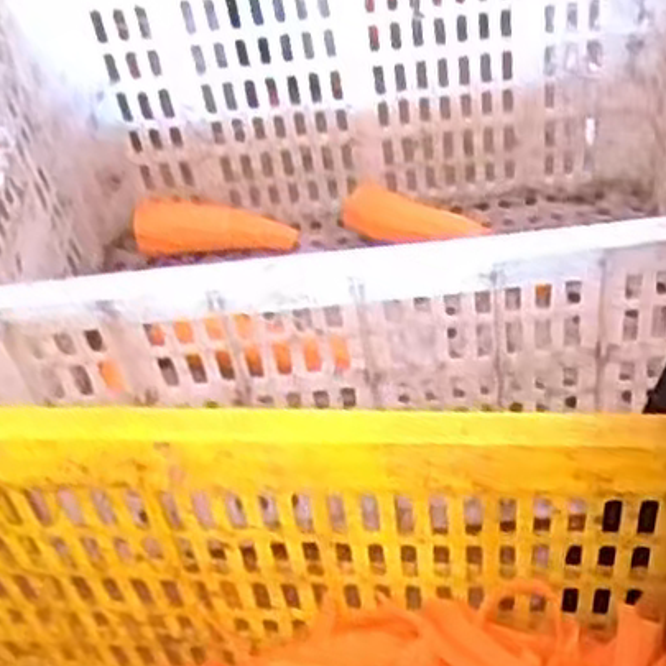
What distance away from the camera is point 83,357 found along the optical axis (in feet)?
2.239

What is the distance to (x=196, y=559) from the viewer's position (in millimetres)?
603

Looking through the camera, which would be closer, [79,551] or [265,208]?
[79,551]

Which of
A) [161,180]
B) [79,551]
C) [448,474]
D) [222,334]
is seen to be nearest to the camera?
[448,474]

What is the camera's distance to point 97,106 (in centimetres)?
92.7

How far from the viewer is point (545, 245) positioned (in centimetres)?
59.6

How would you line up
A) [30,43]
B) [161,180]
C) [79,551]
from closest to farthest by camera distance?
1. [79,551]
2. [30,43]
3. [161,180]

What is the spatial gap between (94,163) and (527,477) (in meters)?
0.574

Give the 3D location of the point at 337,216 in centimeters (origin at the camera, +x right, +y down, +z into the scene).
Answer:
(0.5, -10.4, 101.8)

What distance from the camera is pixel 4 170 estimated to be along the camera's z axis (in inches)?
31.64

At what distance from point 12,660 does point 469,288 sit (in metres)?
0.361

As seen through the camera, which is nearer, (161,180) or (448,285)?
(448,285)

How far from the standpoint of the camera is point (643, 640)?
549mm

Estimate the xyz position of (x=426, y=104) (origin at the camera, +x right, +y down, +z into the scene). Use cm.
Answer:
(7.7, -18.9, 94.0)

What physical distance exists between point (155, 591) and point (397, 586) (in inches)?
5.26

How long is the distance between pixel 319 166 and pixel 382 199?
0.216 feet

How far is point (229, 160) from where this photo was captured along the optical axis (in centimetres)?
97.4

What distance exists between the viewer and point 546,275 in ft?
2.022

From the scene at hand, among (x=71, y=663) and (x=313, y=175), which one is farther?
(x=313, y=175)

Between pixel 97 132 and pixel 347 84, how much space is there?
0.679 feet

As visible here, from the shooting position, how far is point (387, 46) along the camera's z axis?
2.939 ft

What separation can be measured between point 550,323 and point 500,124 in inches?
13.32

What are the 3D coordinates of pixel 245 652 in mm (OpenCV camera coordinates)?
(-50, 185, 673)
